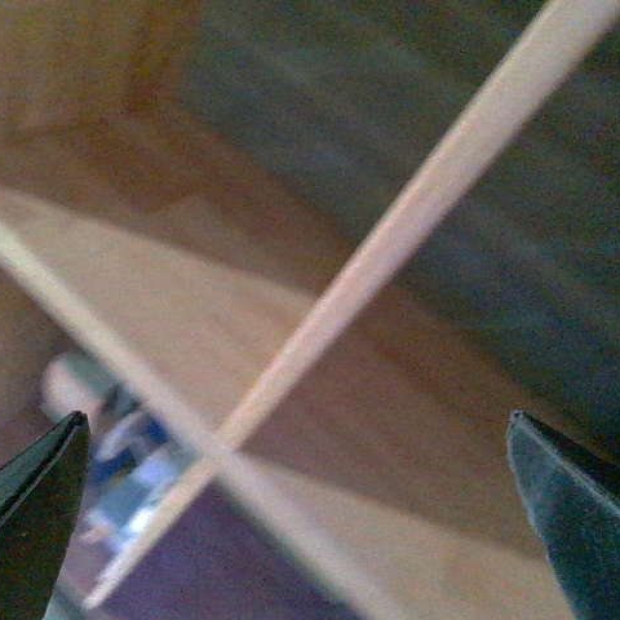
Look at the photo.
### In the approach direction, what's the distance between the fingertips and the shelf board at x=229, y=324? Round it.
29cm

### Is it a move to the right to line the TCP up with the shelf board at x=229, y=324? Answer yes or no.
no

